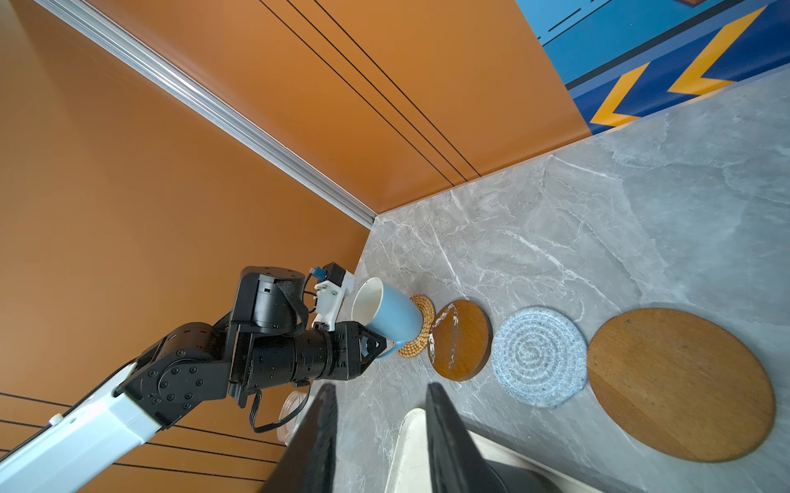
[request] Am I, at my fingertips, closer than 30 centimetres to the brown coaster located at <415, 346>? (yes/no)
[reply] no
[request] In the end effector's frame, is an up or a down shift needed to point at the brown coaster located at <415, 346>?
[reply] down
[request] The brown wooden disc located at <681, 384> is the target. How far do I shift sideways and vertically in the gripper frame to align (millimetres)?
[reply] right 239 and down 110
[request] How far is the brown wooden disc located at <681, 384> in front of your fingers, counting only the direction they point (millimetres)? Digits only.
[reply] 85
